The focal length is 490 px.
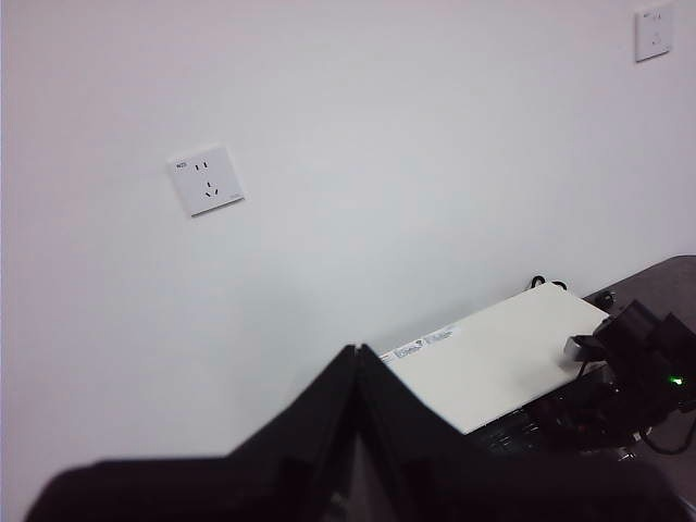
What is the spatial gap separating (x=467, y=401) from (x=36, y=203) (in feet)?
2.068

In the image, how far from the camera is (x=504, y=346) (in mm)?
719

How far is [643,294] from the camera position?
3.567 ft

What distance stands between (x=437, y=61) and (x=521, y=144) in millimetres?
235

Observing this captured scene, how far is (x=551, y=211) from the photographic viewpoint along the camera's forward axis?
1.002m

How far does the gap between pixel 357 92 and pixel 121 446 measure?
2.340 feet

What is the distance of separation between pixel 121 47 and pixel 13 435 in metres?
0.615

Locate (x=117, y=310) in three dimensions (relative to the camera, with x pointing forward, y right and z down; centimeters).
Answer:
(76.0, -36.5, 7.5)

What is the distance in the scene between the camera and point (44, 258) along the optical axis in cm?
69.6

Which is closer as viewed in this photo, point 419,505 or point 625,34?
point 419,505

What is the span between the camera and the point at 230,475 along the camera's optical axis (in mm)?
55

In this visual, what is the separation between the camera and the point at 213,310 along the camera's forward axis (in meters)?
0.817

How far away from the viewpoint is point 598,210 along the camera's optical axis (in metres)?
1.048

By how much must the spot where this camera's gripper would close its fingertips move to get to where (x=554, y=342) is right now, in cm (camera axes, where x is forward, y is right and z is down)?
(57.6, 27.8, 8.4)

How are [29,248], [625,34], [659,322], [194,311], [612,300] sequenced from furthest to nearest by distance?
1. [612,300]
2. [625,34]
3. [194,311]
4. [29,248]
5. [659,322]

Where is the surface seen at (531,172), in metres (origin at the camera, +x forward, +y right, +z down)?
(0.946, 0.334, -0.171)

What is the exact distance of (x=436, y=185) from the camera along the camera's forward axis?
88.1cm

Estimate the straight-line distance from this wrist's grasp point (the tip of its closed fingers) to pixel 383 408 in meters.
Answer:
0.029

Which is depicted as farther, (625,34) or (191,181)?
(625,34)

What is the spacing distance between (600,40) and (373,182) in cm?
49.0

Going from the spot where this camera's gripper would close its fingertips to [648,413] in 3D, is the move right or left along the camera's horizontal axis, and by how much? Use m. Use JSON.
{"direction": "right", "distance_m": 0.319}

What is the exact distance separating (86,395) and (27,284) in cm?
20.8

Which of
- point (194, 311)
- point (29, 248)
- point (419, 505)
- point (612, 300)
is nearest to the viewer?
point (419, 505)

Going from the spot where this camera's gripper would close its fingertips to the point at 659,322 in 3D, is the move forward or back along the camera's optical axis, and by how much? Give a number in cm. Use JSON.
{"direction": "forward", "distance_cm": 40.6}

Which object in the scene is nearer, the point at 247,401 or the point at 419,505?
the point at 419,505

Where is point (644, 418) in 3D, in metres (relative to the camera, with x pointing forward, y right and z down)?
(0.553, 0.321, 0.175)

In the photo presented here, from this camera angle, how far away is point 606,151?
3.263 feet
